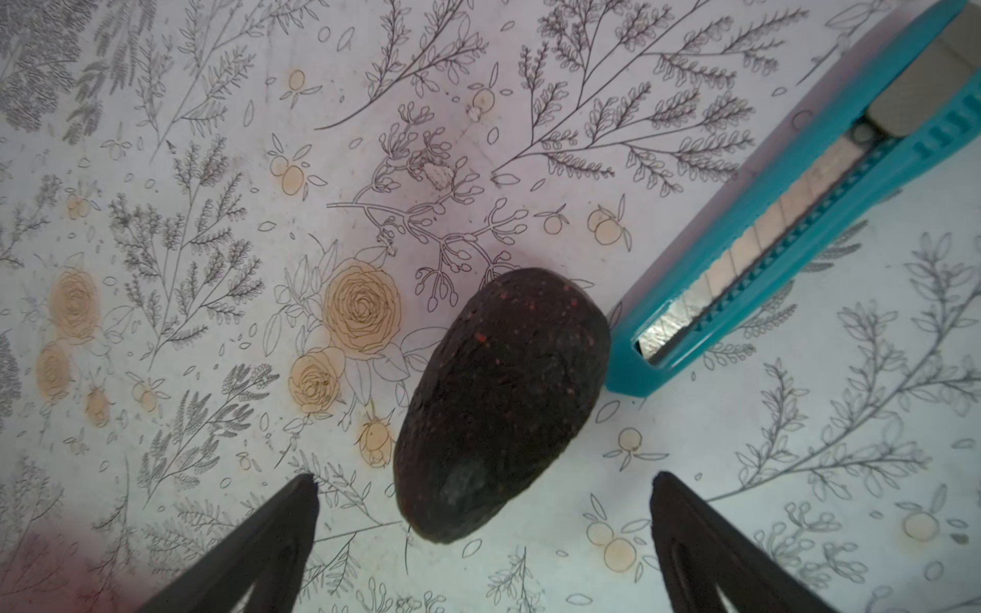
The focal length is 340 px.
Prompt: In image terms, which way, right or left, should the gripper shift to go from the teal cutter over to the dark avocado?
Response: left

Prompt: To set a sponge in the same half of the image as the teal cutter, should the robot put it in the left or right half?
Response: right

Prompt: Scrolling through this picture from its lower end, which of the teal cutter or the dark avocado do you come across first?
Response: the dark avocado

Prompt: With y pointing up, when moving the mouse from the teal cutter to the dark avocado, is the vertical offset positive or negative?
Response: negative

